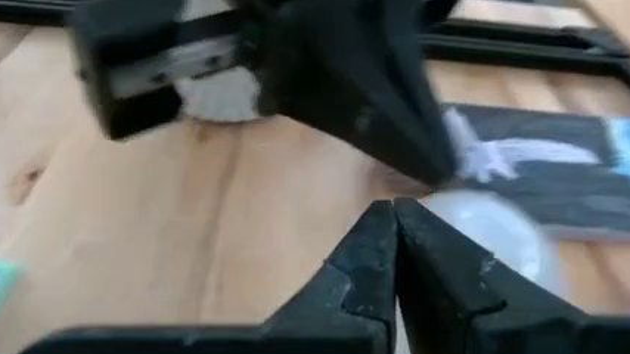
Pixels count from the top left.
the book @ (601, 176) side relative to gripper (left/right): right
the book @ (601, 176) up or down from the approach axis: down
